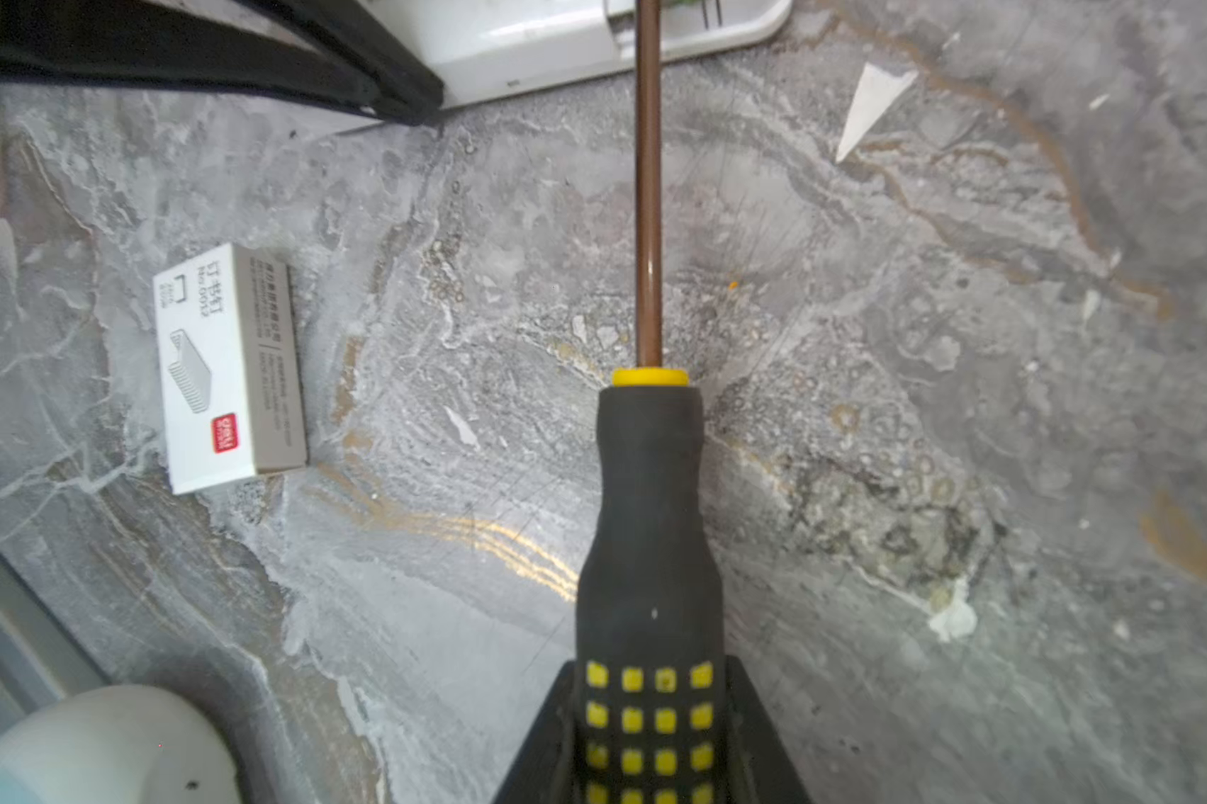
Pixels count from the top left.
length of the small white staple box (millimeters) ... 57
